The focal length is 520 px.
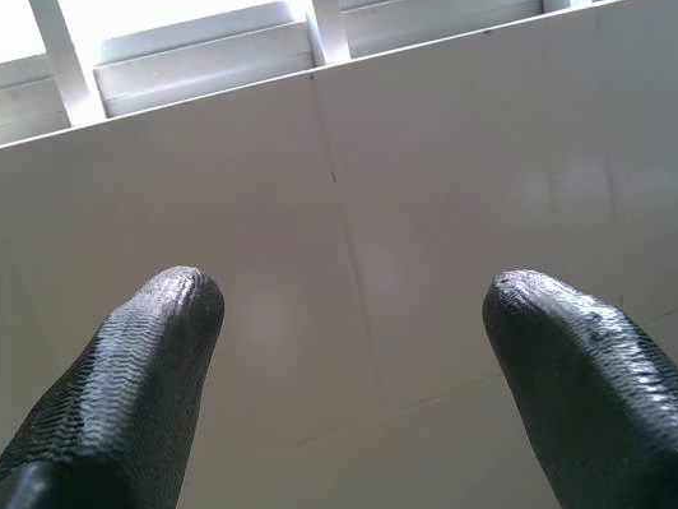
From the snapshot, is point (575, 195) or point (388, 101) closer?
point (388, 101)

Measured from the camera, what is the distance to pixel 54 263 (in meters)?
0.285

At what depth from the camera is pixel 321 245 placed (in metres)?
0.321

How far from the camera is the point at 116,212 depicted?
28.6 cm

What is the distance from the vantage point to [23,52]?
0.332 meters

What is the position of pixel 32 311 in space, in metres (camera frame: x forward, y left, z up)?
(0.289, 0.175, -0.033)

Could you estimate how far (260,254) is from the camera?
31.3cm

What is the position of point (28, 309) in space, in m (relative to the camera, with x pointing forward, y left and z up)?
(0.288, 0.177, -0.031)

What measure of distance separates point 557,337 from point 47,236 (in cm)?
28.1

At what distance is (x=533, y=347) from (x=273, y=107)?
240 mm

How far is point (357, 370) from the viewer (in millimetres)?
352

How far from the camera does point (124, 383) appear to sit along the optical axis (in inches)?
2.51

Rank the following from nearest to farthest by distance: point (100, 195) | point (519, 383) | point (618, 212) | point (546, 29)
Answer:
point (519, 383), point (100, 195), point (546, 29), point (618, 212)

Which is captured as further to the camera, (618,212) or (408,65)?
(618,212)

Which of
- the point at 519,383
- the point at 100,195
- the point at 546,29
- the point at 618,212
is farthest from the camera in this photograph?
the point at 618,212

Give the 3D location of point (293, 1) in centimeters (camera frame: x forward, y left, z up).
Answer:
(35.9, 3.2, 18.0)

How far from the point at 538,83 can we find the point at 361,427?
259 mm

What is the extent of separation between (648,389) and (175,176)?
266 mm

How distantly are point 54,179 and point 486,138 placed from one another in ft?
0.845

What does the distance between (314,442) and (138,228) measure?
0.186 m

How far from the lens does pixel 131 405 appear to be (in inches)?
2.46

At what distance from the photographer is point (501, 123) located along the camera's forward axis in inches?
13.02
